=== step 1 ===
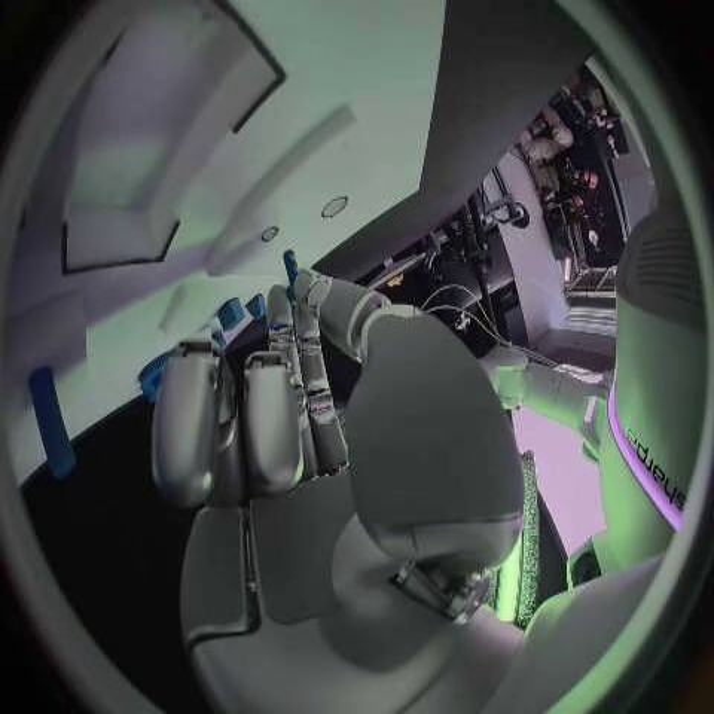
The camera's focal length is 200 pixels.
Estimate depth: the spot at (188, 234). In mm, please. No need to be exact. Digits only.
72
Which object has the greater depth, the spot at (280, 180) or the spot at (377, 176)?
spot at (377, 176)
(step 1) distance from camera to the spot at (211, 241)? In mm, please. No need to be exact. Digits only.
90
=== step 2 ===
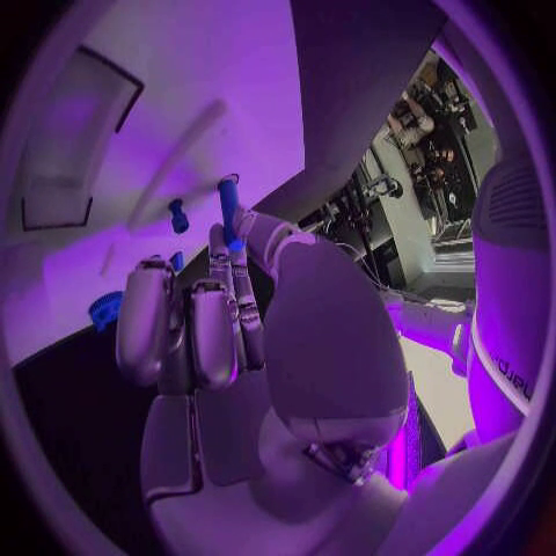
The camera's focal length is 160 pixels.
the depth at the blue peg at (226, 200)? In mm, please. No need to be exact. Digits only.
124
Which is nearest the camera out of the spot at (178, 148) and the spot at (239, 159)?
spot at (178, 148)
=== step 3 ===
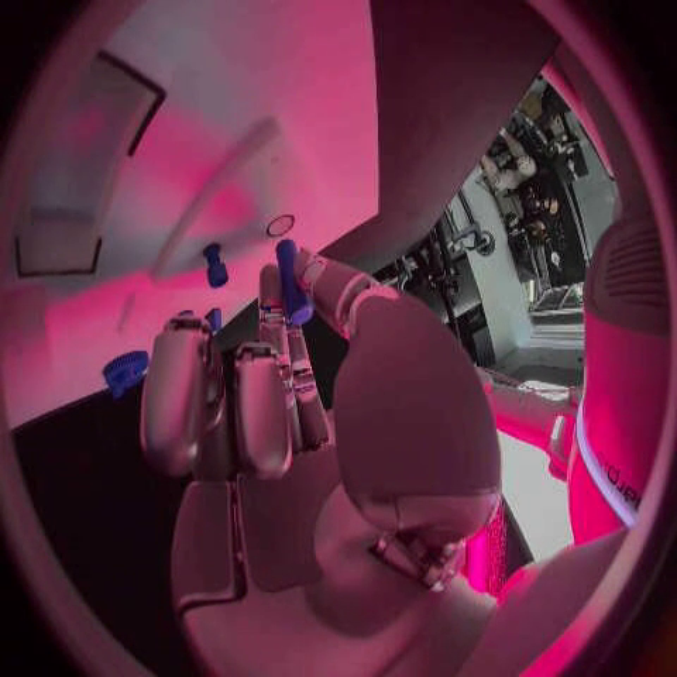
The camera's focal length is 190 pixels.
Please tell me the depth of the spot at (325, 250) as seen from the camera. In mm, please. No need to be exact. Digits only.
229
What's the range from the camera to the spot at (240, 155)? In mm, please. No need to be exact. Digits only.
65
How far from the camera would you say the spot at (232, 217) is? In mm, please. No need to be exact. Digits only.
92
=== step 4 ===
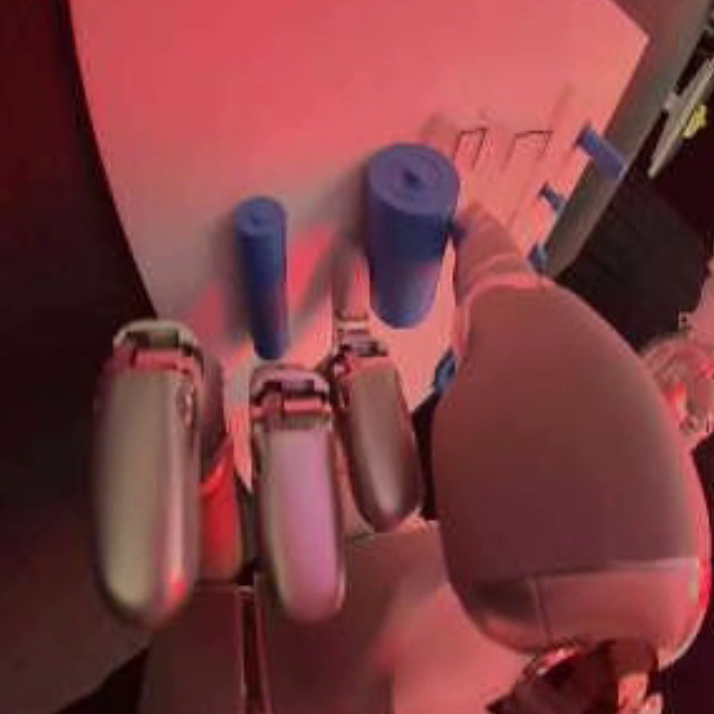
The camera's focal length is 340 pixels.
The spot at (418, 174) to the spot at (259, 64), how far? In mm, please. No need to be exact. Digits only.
61
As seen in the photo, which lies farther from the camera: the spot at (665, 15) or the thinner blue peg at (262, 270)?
spot at (665, 15)
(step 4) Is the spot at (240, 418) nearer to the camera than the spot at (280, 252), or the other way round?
spot at (280, 252)
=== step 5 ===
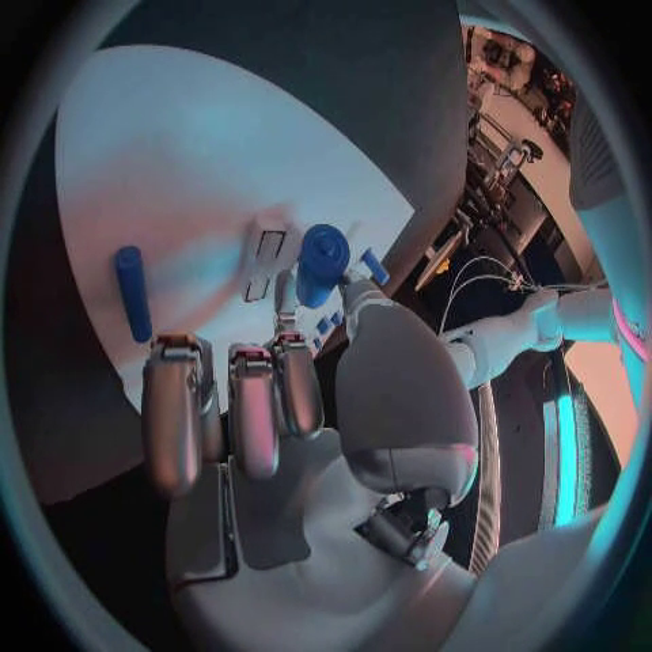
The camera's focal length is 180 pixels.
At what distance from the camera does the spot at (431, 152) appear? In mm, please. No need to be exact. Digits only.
180
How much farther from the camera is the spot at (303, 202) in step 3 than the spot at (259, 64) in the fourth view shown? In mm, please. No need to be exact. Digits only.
52
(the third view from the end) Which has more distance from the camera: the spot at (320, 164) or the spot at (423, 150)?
spot at (423, 150)
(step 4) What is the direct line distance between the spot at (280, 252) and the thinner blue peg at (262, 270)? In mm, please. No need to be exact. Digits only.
6
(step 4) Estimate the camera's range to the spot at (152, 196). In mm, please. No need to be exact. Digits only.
75
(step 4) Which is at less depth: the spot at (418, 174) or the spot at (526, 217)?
spot at (418, 174)
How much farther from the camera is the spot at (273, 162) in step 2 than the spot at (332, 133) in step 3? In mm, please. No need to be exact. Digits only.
75
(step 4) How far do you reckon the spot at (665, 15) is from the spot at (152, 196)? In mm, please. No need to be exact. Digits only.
426
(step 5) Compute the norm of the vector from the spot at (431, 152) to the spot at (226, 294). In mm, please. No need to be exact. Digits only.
288
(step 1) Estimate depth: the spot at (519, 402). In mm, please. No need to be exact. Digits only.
379
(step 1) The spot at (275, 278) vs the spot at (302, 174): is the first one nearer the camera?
No.
